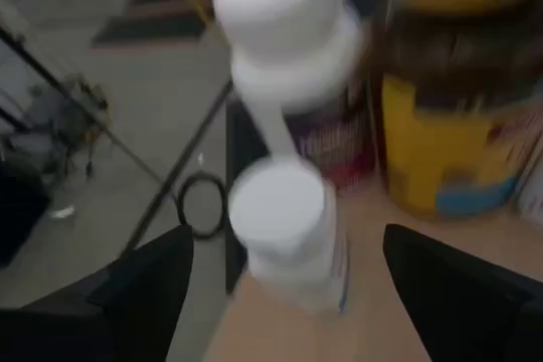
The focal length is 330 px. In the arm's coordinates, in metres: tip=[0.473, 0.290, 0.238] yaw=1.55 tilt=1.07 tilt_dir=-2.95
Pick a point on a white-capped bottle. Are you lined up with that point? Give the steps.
White-capped bottle: at (282, 226)
Where the gripper would land if lowered vertically: (300, 255)
Error right in the image ≈ -0.003 m
Error up in the image ≈ 0.008 m
Image right, in the arm's axes = (cos(yaw), sin(yaw)) = (cos(1.55), sin(1.55)) = (0.021, 1.000)
Image up, in the arm's axes = (-sin(yaw), cos(yaw)) = (-1.000, 0.021)
Move = error right * image right + error up * image up = -0.003 * (0.021, 1.000) + 0.008 * (-1.000, 0.021) = (-0.008, -0.003) m
Goal = tip + move = (0.473, 0.290) + (-0.008, -0.003) = (0.465, 0.287) m
Distance to move = sqrt((-0.008)^2 + (-0.003)^2) = 0.009 m
Lined up (within 0.02 m)? 0.009 < 0.02, so yes
